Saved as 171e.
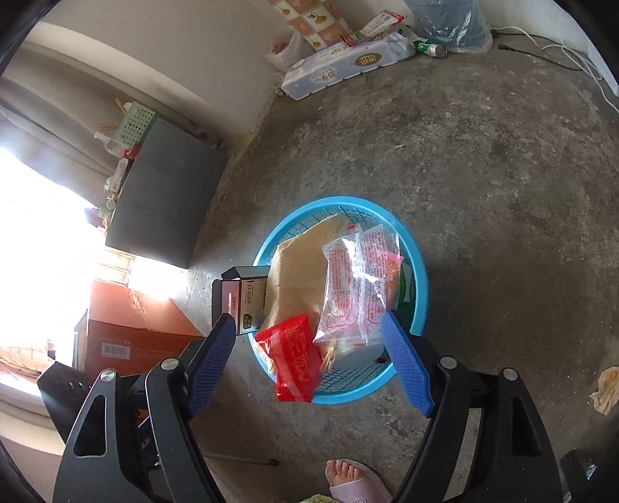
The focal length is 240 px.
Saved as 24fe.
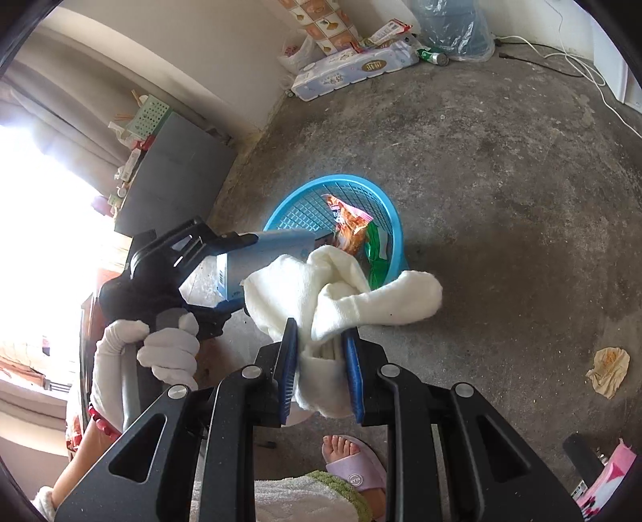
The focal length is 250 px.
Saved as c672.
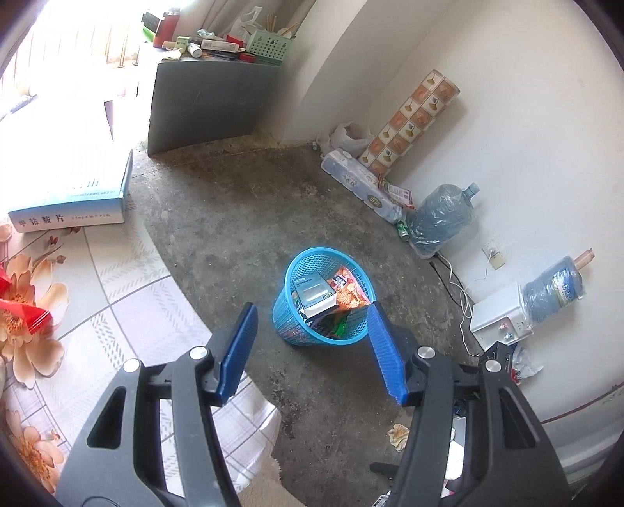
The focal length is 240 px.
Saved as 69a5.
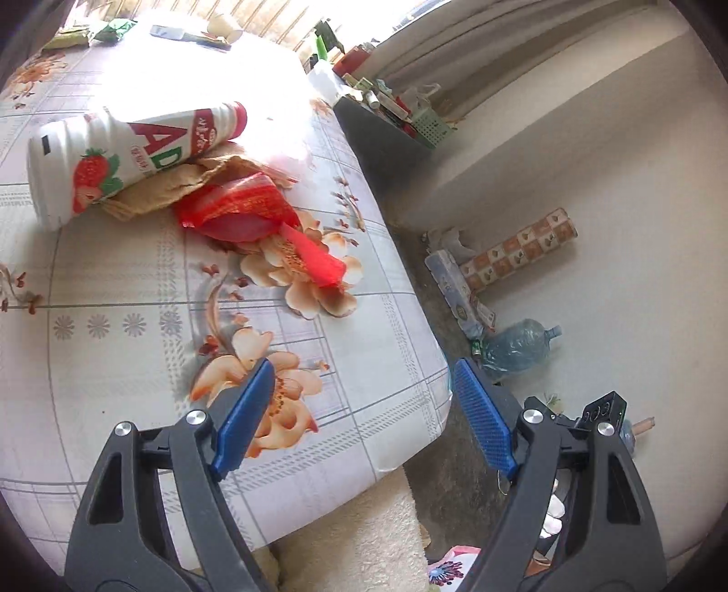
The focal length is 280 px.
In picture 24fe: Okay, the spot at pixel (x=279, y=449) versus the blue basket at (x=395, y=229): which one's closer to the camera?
blue basket at (x=395, y=229)
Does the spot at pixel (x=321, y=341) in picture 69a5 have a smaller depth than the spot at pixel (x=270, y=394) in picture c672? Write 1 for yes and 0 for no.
1
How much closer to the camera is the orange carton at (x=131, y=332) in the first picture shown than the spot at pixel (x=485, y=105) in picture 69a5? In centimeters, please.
51.7
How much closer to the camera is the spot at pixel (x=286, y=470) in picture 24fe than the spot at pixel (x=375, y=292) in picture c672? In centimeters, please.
45.7
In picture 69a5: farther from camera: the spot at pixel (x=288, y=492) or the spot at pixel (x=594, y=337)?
spot at pixel (x=594, y=337)
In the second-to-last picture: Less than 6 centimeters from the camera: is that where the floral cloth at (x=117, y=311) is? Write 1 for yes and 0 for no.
0
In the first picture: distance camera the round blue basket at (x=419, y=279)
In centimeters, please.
20.6
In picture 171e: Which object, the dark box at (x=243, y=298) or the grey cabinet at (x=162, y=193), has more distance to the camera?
grey cabinet
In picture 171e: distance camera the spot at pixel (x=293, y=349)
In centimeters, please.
22.9
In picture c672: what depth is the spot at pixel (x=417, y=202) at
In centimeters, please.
138.7
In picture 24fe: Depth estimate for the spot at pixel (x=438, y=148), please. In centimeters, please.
50.3
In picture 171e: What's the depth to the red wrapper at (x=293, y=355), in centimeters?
22.7
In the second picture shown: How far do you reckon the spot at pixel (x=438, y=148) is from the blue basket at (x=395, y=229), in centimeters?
38.0
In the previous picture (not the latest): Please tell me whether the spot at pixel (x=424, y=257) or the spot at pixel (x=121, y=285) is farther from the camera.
spot at pixel (x=424, y=257)
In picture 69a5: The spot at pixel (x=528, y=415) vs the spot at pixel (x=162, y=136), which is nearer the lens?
spot at pixel (x=528, y=415)
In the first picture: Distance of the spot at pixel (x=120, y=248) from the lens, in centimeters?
71.6
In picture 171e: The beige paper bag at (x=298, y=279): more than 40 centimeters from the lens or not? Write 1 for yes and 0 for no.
0
